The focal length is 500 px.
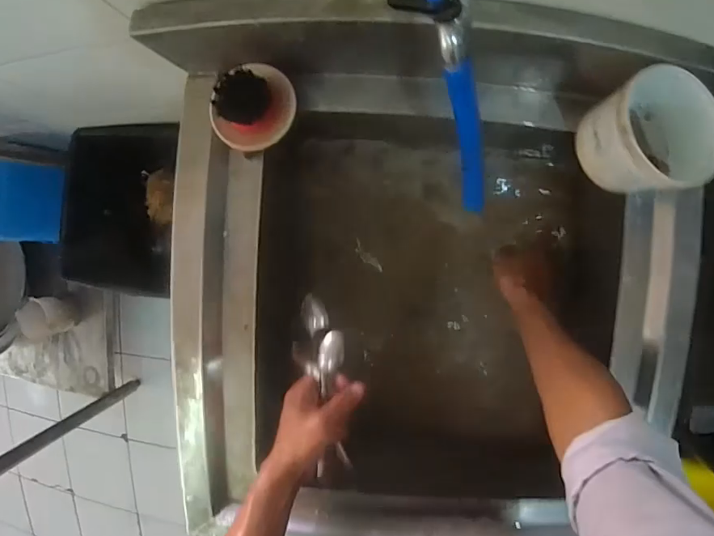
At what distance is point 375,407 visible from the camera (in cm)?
75.2

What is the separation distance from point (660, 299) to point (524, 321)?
0.17 meters

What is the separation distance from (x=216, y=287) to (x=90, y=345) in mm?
960

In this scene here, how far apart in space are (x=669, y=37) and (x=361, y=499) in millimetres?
589

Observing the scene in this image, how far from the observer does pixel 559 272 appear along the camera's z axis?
2.152 ft

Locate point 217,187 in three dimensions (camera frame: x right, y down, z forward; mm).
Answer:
(-151, -87, 519)

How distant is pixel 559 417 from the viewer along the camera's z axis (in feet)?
1.48

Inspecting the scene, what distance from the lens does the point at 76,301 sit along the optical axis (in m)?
1.16

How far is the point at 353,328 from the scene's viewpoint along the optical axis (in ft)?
2.44

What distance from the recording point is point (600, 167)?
1.469ft

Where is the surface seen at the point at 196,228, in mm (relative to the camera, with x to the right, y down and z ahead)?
(-173, -43, 516)

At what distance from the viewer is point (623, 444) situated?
1.117 feet

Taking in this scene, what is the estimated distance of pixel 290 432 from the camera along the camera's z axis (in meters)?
0.49

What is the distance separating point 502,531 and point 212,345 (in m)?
0.41

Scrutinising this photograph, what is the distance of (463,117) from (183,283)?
34.9 cm

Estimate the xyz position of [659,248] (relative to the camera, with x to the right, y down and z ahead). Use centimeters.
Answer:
(33.7, -2.4, 48.2)

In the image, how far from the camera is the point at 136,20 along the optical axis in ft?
1.23
